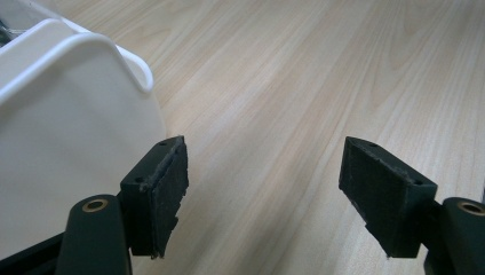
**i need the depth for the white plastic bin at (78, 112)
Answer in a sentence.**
Seen from the camera, the white plastic bin at (78, 112) lies at a depth of 7.8 cm.

